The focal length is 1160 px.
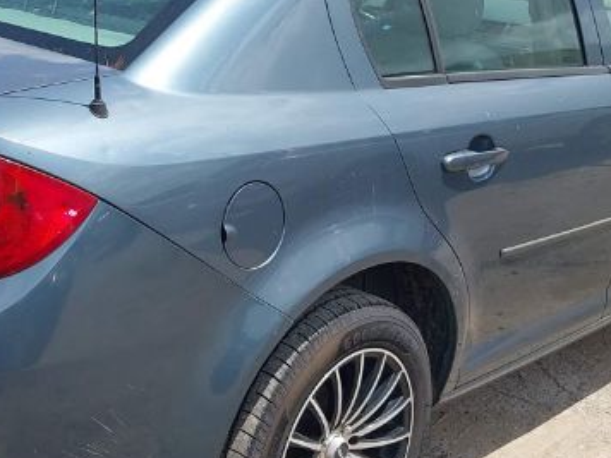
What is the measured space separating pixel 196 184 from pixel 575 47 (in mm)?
1608

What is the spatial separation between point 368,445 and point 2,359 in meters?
1.10

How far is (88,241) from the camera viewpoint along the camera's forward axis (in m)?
2.11

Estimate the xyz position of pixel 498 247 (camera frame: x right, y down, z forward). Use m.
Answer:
(0.50, 0.05, 3.08)

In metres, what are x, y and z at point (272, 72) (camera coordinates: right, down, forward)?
(-0.07, -0.34, 2.51)

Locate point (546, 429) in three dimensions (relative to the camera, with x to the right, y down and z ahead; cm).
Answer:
(77, 64, 385)

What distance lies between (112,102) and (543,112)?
4.46ft

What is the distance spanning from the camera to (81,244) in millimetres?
2106

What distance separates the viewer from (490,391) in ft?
13.4

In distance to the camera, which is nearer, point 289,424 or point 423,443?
point 289,424

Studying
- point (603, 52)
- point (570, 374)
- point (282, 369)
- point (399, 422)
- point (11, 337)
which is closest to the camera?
point (11, 337)

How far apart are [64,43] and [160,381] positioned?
79cm

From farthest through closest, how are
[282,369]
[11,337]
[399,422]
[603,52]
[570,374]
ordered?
[570,374]
[603,52]
[399,422]
[282,369]
[11,337]

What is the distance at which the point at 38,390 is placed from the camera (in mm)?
2119

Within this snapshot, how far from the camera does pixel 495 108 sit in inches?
119

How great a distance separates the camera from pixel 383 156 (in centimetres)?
267

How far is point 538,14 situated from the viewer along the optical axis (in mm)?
3374

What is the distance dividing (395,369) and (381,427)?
0.16 m

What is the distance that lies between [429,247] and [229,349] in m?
0.67

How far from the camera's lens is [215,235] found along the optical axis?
230cm

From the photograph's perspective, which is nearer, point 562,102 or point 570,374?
point 562,102

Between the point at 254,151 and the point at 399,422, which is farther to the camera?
the point at 399,422

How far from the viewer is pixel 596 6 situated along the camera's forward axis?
355 cm
